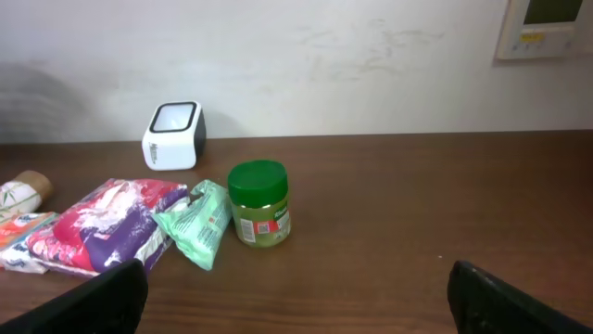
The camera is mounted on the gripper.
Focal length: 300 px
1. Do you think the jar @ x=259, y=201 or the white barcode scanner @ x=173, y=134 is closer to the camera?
jar
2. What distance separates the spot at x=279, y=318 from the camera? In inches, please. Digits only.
10.7
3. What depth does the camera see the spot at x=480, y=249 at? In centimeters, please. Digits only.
33.3
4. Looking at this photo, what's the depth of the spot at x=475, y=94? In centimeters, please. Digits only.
57.6
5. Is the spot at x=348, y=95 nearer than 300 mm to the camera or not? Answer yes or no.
No
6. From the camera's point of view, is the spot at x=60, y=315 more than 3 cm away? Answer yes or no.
Yes
